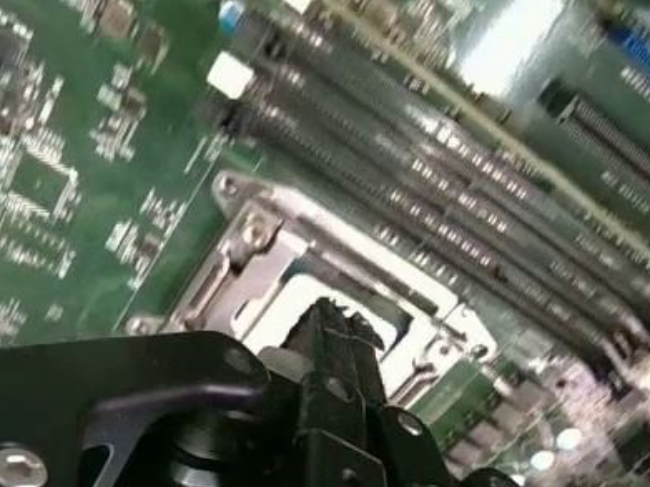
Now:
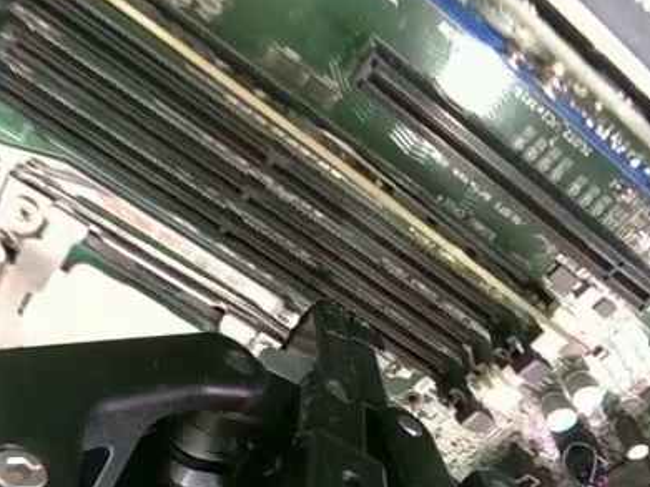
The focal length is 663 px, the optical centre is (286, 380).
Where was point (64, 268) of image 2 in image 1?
[283, 279]
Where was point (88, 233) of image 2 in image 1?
[308, 249]
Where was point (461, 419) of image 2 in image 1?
[613, 399]
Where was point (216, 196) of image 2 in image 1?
[418, 214]
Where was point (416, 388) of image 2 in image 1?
[566, 374]
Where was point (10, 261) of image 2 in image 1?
[235, 274]
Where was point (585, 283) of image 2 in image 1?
out of view
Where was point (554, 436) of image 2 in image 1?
out of view
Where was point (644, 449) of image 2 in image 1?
out of view
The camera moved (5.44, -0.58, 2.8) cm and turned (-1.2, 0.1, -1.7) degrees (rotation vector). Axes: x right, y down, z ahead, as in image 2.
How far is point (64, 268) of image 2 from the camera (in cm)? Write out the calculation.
Match in image 1: (283, 279)
Lens distortion: small
Corrected for the turn = (283, 279) rotated by (1.2, -0.1, 1.7) degrees = (285, 265)
Parallax in x = 285 - 64 = 221 px
Pixels from centre = 285 - 286 = -1 px
Depth = (focal length * move right - pixels from centre * move ahead) / parallax = (663 * 5.44 - (-1) * 2.8) / 221 = (3606.72 - (-2.8)) / 221 = 3609.52 / 221 = 16.3 cm
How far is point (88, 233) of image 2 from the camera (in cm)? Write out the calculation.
Match in image 1: (308, 249)
Lens distortion: small
Corrected for the turn = (308, 249) rotated by (1.2, -0.1, 1.7) degrees = (311, 235)
Parallax in x = 311 - 88 = 223 px
Pixels from centre = 311 - 286 = 25 px
Depth = (focal length * move right - pixels from centre * move ahead) / parallax = (663 * 5.44 - 25 * 2.8) / 223 = (3606.72 - 70) / 223 = 3536.72 / 223 = 15.9 cm
